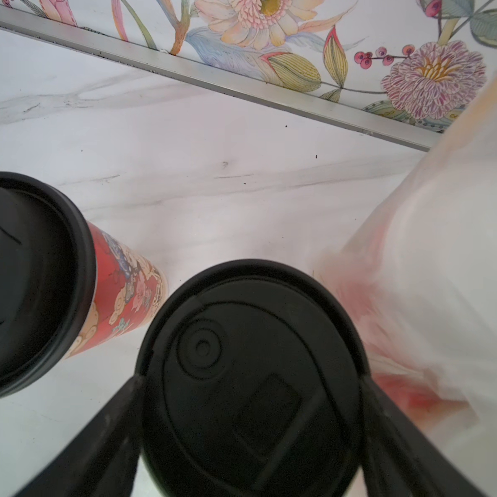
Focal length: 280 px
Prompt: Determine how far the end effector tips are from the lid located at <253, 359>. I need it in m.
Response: roughly 0.014 m

